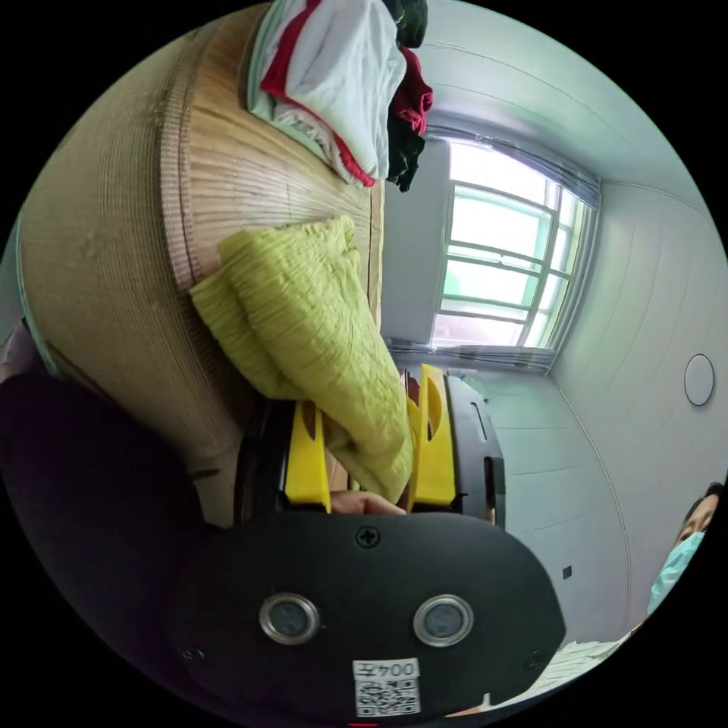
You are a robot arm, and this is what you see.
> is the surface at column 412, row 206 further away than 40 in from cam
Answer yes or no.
yes
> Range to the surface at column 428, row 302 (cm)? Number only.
273.2
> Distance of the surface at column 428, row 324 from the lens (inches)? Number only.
116.6
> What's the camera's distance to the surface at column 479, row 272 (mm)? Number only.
2435
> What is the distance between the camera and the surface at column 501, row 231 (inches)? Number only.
79.4
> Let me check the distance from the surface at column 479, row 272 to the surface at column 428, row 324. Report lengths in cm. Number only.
103.2
